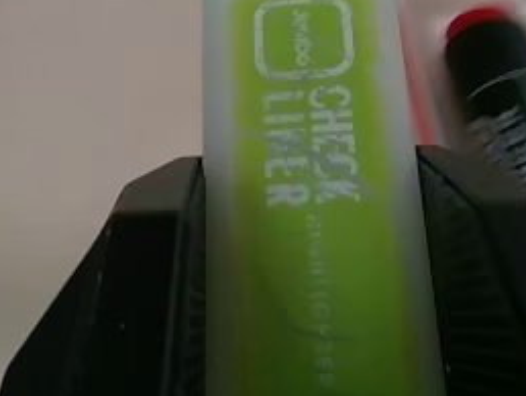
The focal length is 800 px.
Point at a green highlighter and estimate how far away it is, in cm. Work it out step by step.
Pixel: (304, 237)
Edge pixels: (211, 179), (417, 178)
Span in the image = √((417 − 211)² + (179 − 178)²) = 206 px
Real span ≈ 2.3 cm
Depth = focal length × real span ÷ span in the image = 800 × 2.3 ÷ 206 = 8.9 cm
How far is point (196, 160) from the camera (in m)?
0.096
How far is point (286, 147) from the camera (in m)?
0.090
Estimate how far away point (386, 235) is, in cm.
8.4
